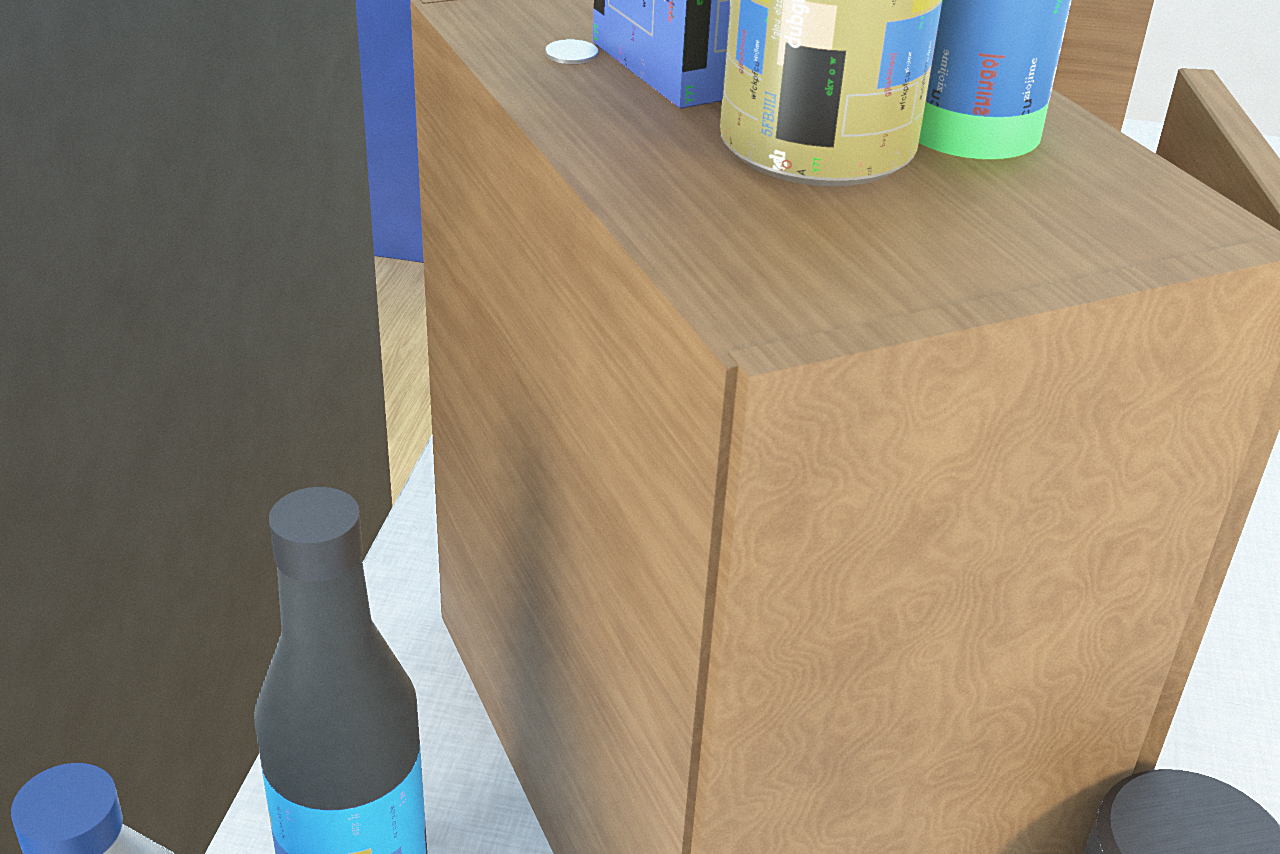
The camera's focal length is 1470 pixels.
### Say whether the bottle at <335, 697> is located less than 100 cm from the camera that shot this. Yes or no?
yes

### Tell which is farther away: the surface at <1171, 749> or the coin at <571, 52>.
Seen from the camera, of the surface at <1171, 749> and the coin at <571, 52> the further one is the surface at <1171, 749>.

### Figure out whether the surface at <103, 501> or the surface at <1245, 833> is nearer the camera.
Weighing the surface at <1245, 833> against the surface at <103, 501> for camera distance, the nearer is the surface at <1245, 833>.

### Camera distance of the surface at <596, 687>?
The camera sees the surface at <596, 687> at a depth of 55.0 cm.

